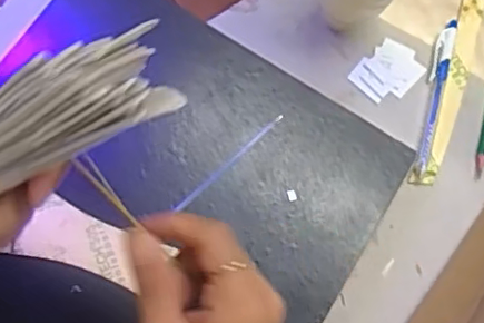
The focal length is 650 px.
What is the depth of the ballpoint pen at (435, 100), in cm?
51.1
